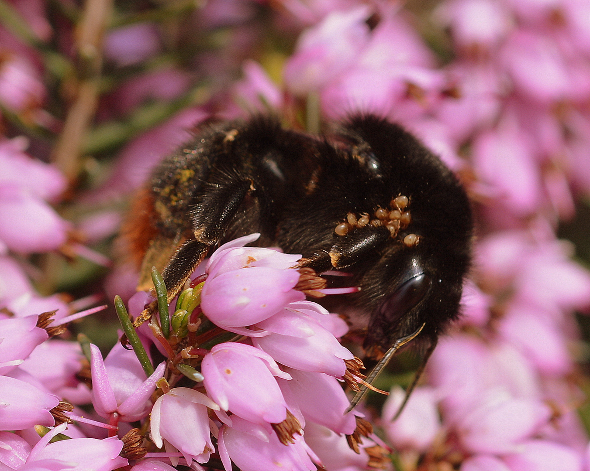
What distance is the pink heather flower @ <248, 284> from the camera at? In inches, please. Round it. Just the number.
2
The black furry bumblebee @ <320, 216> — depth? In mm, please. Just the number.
60
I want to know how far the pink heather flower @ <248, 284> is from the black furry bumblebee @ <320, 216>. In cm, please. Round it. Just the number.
1
